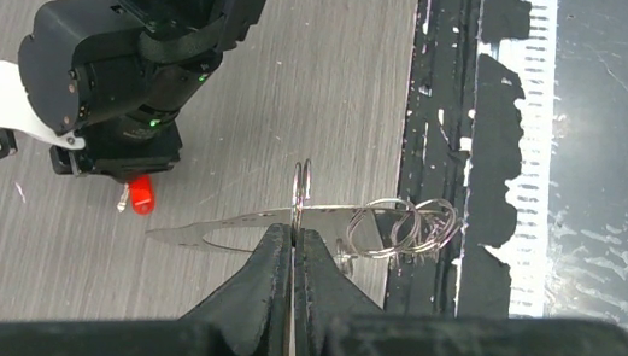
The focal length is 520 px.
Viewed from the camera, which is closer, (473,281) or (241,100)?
(473,281)

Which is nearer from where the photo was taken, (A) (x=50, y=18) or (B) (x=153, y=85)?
(A) (x=50, y=18)

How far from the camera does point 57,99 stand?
0.931 feet

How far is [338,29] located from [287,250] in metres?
0.43

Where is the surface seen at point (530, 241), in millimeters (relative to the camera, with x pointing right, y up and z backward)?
(184, -54, -447)

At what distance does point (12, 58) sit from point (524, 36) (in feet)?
1.75

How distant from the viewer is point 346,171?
0.48 m

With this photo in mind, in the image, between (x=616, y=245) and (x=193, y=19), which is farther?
(x=616, y=245)

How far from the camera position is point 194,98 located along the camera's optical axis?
519 mm

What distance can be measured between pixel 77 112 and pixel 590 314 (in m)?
0.41

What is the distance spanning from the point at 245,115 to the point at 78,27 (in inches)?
9.86

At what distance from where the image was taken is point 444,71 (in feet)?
1.62

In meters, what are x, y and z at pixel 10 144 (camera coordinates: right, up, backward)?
(-0.202, 0.022, -0.338)

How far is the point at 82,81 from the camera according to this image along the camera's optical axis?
0.27 meters

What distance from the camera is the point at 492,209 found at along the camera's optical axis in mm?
457

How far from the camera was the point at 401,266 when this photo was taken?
0.46 m

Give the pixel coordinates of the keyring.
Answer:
(303,194)

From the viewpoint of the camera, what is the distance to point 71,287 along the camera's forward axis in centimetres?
48.8
